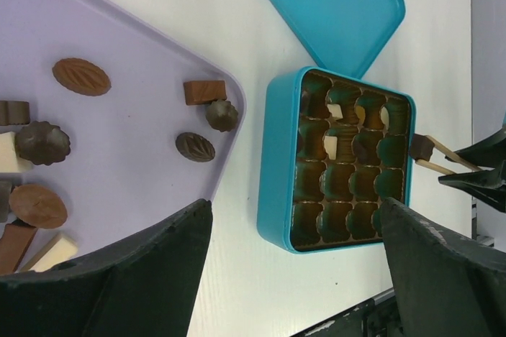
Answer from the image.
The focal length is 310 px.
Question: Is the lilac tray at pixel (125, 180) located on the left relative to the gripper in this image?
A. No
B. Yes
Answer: B. Yes

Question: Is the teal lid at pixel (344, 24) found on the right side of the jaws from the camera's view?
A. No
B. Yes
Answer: B. Yes

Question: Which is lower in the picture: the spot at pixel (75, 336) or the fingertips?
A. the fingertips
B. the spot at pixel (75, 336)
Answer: B. the spot at pixel (75, 336)

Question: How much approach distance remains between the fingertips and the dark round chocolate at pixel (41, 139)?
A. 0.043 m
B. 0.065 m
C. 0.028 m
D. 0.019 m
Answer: B. 0.065 m

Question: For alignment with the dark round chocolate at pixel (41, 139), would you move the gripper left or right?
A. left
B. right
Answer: A. left

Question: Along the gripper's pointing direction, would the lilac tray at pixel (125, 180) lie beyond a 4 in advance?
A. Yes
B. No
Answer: B. No

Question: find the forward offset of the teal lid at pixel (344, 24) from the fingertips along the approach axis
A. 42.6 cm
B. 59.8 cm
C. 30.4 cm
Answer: C. 30.4 cm

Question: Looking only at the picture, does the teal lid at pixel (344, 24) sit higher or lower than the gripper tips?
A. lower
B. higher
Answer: B. higher

